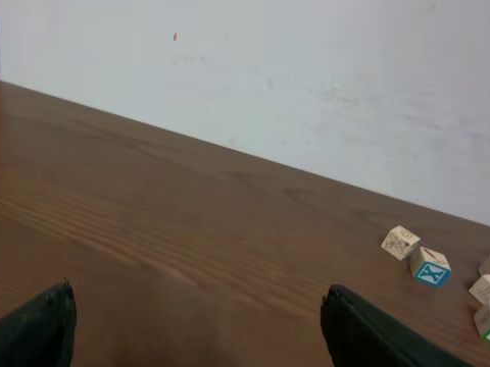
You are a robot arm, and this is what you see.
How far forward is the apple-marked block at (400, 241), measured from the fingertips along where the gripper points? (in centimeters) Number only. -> 28.2
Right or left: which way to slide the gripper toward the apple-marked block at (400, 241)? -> right
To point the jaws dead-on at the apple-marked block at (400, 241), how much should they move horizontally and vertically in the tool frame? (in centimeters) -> 26.1 right, 18.3 down
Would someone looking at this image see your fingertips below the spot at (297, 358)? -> no
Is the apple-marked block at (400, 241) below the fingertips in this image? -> no
